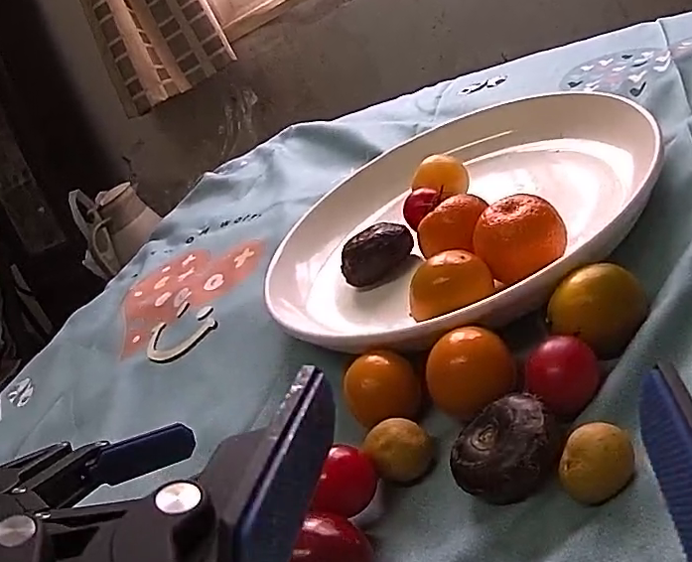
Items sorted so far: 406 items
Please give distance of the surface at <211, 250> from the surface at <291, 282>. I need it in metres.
Approx. 0.184 m
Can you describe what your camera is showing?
Your open gripper is reaching over a table with a light blue cloth, where orange, red, yellowish and dark brown round items lie on and in front of a white oval plate.
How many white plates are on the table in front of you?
There is one white plate on the table.
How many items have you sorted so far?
You have sorted 406 items so far.
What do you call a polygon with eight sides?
An octagon.
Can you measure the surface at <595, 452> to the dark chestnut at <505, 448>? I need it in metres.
Approx. 0.032 m
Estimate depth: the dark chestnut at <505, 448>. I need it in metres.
Approx. 0.203 m
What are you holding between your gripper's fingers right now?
Nothing, the gripper is open.
